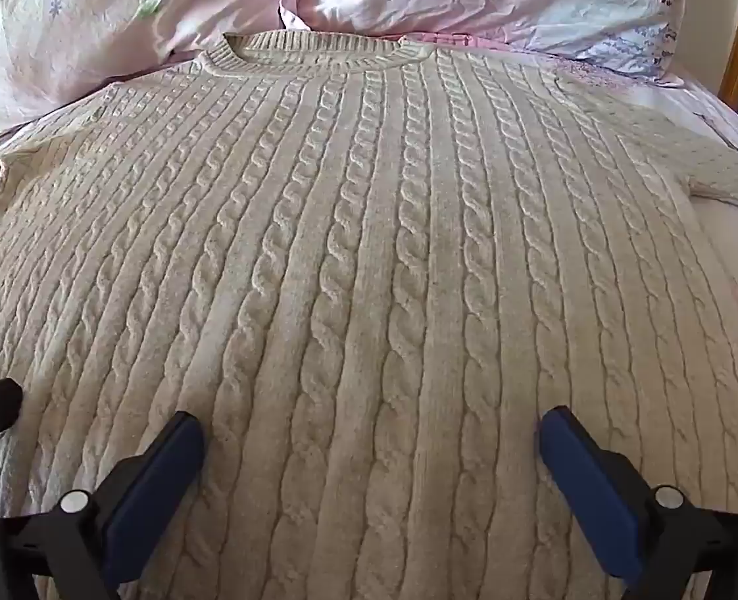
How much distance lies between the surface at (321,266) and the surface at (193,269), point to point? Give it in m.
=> about 0.053 metres
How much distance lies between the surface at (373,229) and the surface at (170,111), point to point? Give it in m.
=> about 0.215 metres
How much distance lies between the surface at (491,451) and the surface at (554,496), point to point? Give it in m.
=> about 0.023 metres
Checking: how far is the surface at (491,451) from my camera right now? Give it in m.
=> about 0.106 metres
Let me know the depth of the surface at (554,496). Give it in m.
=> about 0.096 metres
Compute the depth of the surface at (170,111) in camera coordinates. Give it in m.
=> about 0.260 metres
